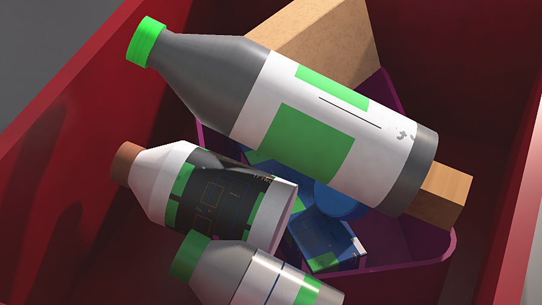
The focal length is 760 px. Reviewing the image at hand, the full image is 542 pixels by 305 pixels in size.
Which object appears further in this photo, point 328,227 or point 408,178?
point 328,227

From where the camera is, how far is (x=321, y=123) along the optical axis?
0.454 metres

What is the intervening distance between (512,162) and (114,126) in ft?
0.988

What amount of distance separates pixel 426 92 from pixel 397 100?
87mm

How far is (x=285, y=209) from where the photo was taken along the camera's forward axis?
0.495m

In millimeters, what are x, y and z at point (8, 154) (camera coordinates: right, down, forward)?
(-150, 1, 437)

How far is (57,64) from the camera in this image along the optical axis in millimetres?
753

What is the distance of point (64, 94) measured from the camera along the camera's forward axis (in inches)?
18.73

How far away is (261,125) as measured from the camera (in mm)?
456

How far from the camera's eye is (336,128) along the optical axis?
1.491 feet

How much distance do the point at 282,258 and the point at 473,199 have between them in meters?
0.172

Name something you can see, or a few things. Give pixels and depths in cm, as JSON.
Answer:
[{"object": "bottle", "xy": [292, 114], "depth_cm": 45.3}, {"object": "block", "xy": [441, 196], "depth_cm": 48.4}]

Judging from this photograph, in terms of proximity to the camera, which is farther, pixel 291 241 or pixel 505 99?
pixel 505 99

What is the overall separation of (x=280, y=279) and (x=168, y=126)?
0.838 feet

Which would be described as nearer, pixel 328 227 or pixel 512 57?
pixel 328 227

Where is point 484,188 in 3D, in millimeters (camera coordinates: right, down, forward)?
(181, 30, 646)

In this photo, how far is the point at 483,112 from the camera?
2.159 ft

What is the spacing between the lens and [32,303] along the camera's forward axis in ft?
1.686
